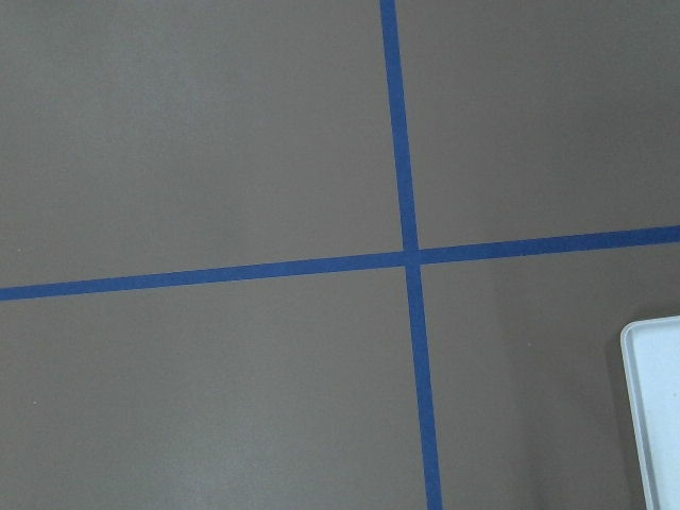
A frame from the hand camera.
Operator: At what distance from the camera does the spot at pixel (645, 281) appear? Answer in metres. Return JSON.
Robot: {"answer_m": 0.297}
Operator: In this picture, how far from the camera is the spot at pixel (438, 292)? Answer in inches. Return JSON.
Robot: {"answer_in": 12.7}
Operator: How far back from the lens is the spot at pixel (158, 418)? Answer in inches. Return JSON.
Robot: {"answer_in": 14.5}
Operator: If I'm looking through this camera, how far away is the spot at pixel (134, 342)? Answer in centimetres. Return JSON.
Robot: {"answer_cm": 37.2}
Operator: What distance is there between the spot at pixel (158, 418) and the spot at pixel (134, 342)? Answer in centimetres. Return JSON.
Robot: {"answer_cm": 5.9}
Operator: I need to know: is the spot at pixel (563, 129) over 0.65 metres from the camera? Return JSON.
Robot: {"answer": false}
